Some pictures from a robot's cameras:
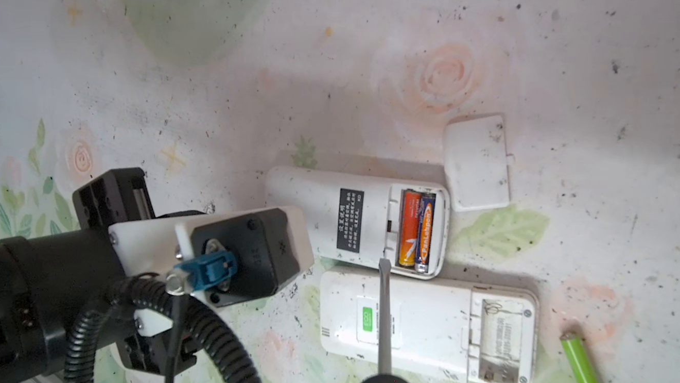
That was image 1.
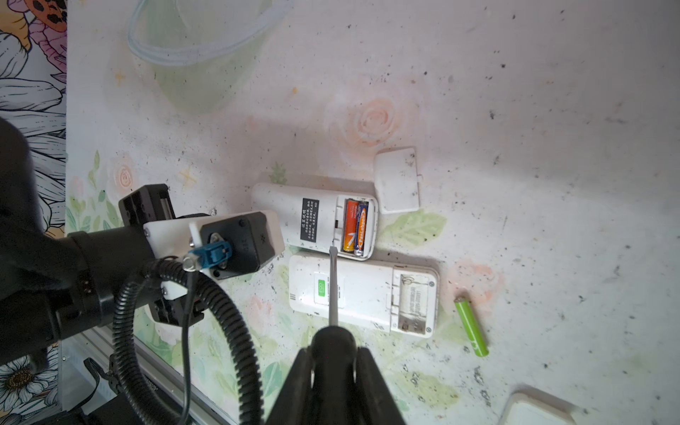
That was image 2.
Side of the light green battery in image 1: right.
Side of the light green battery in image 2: right.
